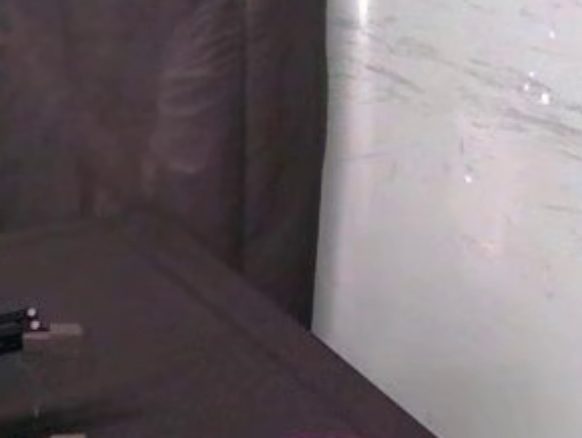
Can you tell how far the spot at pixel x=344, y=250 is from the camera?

1149 millimetres

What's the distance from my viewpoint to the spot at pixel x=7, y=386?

604 millimetres

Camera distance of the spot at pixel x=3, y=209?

879 millimetres

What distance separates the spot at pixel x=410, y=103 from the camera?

972 millimetres

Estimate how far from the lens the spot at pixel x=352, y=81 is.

1065 millimetres

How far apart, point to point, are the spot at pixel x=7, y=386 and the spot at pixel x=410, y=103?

584 millimetres

